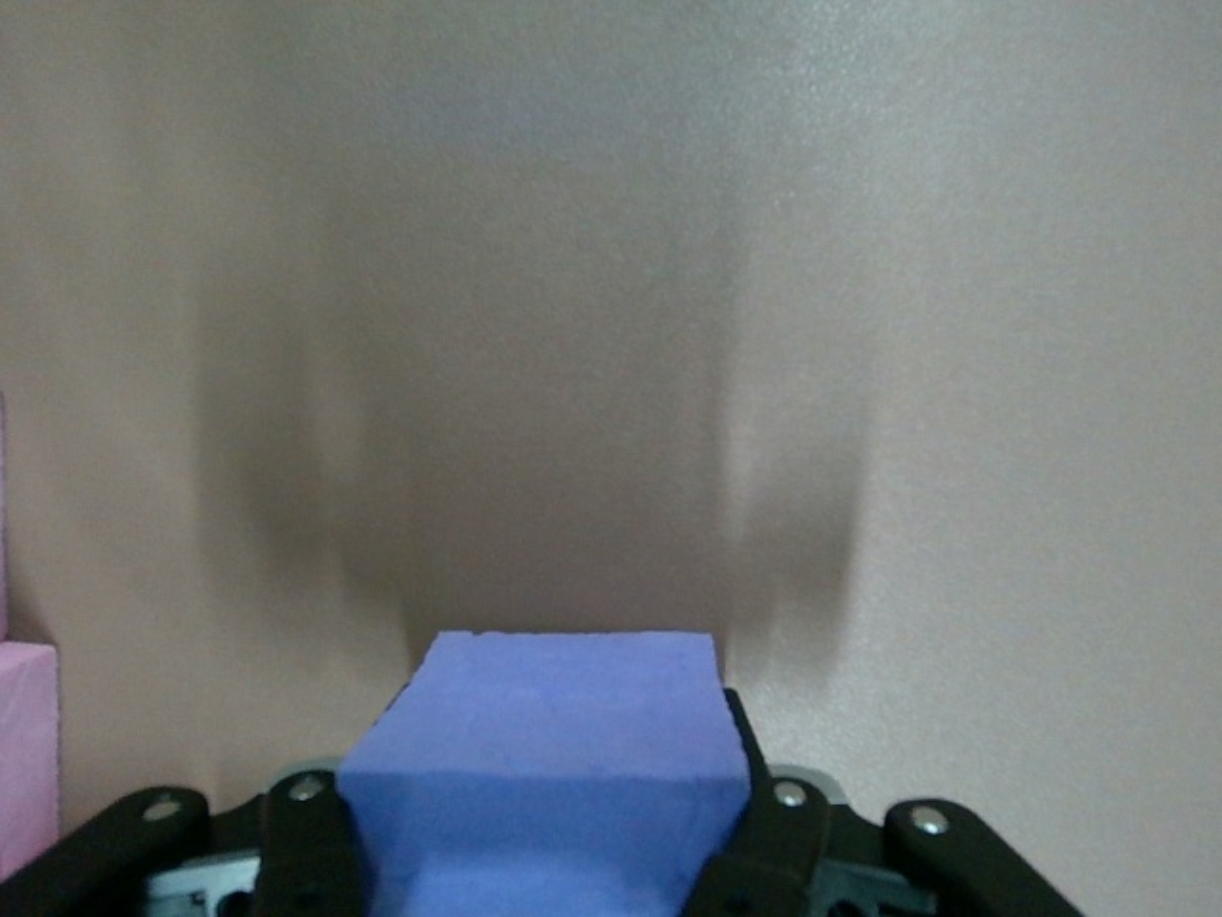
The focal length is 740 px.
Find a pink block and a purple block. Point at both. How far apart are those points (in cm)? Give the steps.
Pink block: pixel (27, 667), depth ≈ 16.8 cm
Purple block: pixel (545, 772), depth ≈ 10.9 cm
Offset across the image ≈ 12.4 cm
Depth offset = 16.8 - 10.9 = 5.9 cm
Total distance = √(offset across the image² + depth offset²) = √(12.4² + 5.9²) = 13.7 cm
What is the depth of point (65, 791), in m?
0.18
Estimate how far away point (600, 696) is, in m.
0.13
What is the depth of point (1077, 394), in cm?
15.1
